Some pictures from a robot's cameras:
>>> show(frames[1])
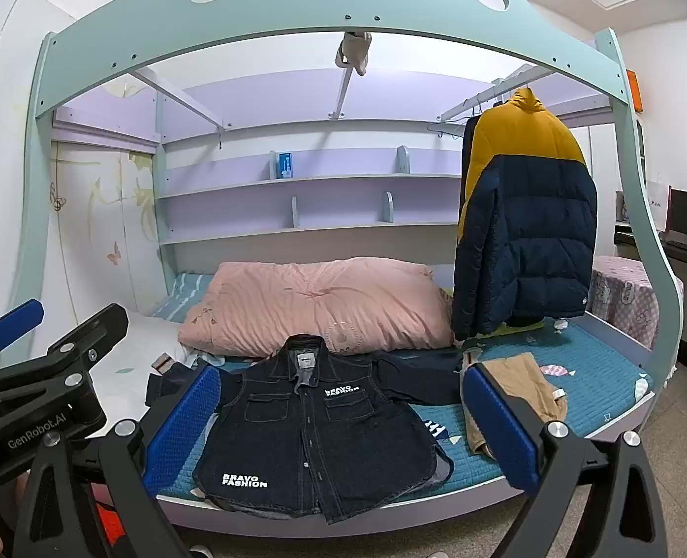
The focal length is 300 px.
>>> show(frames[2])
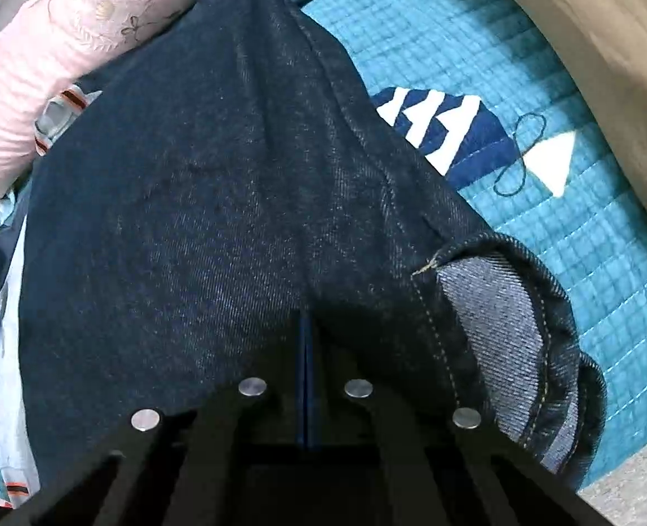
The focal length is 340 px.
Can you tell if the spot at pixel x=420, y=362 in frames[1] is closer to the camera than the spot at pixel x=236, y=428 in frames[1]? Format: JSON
{"answer": false}
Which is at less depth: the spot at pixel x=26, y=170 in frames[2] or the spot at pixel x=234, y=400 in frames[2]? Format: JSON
{"answer": "spot at pixel x=234, y=400 in frames[2]"}
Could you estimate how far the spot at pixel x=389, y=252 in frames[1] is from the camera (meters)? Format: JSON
{"answer_m": 1.56}
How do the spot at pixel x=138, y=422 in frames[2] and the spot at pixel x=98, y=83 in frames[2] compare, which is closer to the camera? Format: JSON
{"answer": "spot at pixel x=138, y=422 in frames[2]"}
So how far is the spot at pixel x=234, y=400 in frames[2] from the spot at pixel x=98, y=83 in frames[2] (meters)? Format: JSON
{"answer_m": 0.47}
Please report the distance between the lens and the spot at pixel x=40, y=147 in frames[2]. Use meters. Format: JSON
{"answer_m": 0.38}
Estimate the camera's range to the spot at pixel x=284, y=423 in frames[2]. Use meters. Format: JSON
{"answer_m": 0.08}
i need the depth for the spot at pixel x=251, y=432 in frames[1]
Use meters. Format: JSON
{"answer_m": 0.65}
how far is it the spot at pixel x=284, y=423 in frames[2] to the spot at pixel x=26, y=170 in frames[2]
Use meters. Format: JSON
{"answer_m": 0.65}
